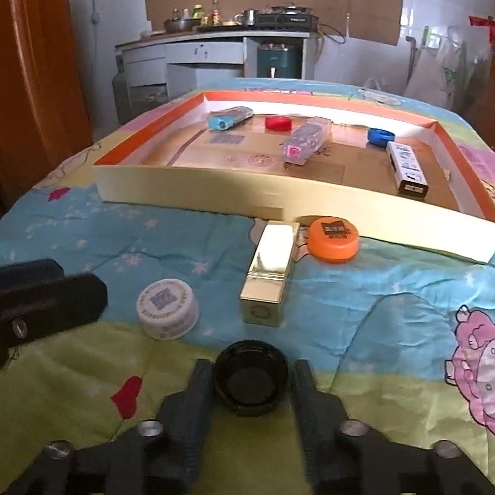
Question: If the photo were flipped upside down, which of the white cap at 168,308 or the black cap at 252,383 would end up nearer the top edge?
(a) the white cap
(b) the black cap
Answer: (b) the black cap

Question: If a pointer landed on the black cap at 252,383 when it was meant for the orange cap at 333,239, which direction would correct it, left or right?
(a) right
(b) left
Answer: (a) right

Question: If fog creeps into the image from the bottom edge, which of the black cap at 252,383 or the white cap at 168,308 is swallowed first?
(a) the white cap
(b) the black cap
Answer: (b) the black cap

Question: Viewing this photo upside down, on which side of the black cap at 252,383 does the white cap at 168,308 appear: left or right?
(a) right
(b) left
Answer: (a) right

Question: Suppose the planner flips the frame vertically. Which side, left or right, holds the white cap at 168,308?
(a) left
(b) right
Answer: (a) left

